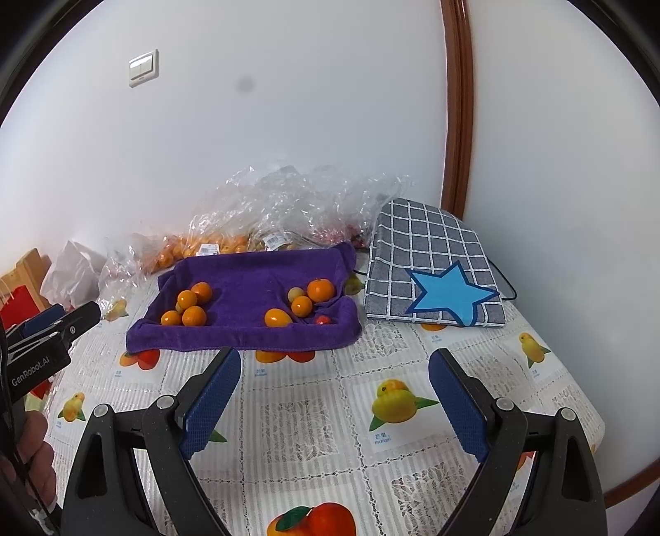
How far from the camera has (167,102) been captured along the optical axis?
15.79 inches

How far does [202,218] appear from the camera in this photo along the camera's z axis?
0.537 metres

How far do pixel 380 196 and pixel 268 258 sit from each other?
0.254 m

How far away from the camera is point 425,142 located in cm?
58.3

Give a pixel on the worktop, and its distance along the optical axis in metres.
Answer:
(313, 416), 0.255 metres

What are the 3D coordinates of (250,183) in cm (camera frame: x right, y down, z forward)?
(-20.6, -23.6, 56.3)

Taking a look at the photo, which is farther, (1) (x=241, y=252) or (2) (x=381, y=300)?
(1) (x=241, y=252)

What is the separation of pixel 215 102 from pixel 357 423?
0.679 metres

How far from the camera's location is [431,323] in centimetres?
35.8

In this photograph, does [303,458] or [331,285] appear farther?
[331,285]

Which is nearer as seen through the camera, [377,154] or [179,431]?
[179,431]

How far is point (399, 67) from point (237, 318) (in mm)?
680

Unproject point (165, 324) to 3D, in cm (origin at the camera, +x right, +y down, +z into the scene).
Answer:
(-27.0, 7.0, 33.6)

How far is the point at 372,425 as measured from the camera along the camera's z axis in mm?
243

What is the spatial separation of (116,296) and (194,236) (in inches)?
9.44

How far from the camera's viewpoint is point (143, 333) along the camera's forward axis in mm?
309

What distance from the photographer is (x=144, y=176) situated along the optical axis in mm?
486

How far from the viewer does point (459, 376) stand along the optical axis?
0.085 metres
